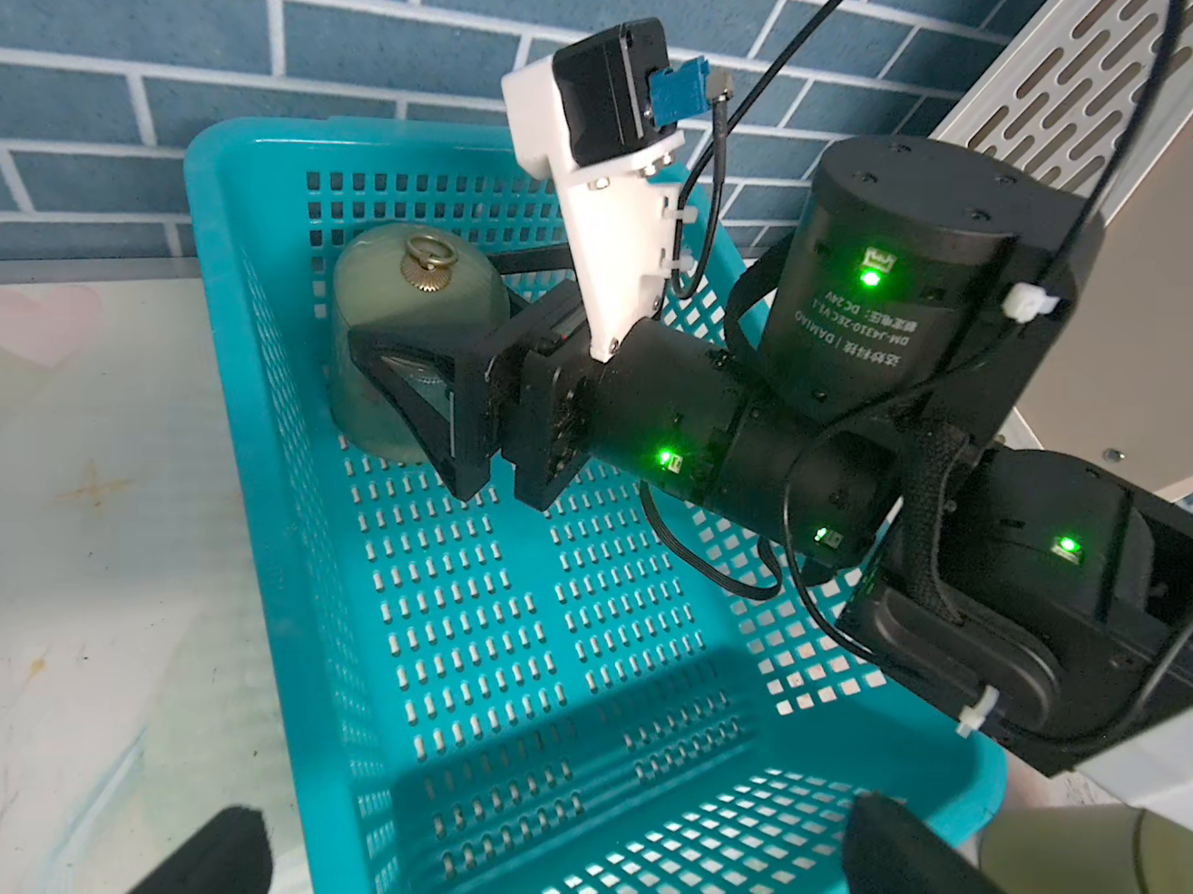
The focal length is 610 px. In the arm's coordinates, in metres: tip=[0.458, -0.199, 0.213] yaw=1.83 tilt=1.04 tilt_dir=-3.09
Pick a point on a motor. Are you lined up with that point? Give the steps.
Motor: at (901, 260)
Going straight down, the gripper lands at: (398, 834)
Gap right in the picture ≈ 0.069 m
Gap up in the picture ≈ 0.101 m
Picture right, in the arm's axes = (cos(yaw), sin(yaw)) = (cos(1.83), sin(1.83)) = (-0.256, 0.967)
Picture up, in the arm's axes = (-sin(yaw), cos(yaw)) = (-0.967, -0.256)
Move = gap right × picture right + gap up × picture up = 0.069 × (-0.256, 0.967) + 0.101 × (-0.967, -0.256) = (-0.115, 0.041) m
Goal = tip + move = (0.458, -0.199) + (-0.115, 0.041) = (0.343, -0.158) m
Distance to move = √((-0.115)² + 0.041²) = 0.122 m
Lined up (within 0.02 m)? 0.122 ≥ 0.02, so no
